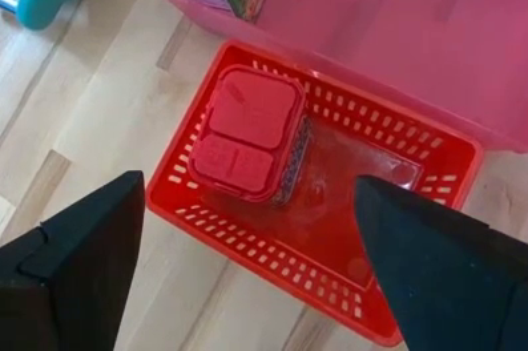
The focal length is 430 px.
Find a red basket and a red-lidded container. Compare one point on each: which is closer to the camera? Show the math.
Red basket: at (306, 257), depth: about 27.2 cm
Red-lidded container: at (250, 133), depth: about 21.6 cm
Compare the depths: 21.6 < 27.2
Answer: red-lidded container
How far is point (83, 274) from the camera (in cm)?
6.9
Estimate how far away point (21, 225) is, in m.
0.331
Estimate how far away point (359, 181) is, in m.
0.106
